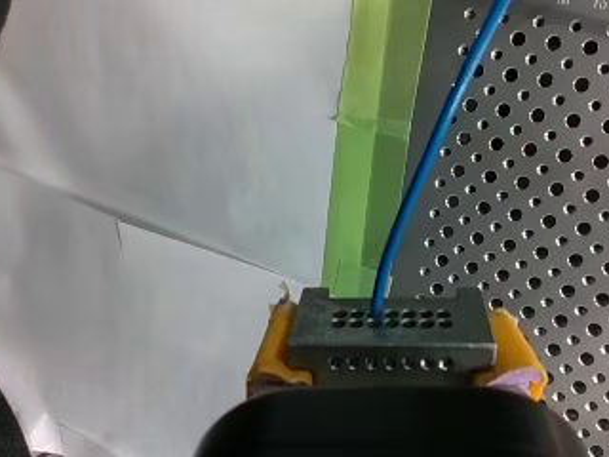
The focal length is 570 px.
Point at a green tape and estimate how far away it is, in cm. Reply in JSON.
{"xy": [391, 23], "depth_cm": 35.3}
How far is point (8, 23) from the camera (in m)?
0.467
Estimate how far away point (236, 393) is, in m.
0.473
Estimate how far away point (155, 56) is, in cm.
42.0
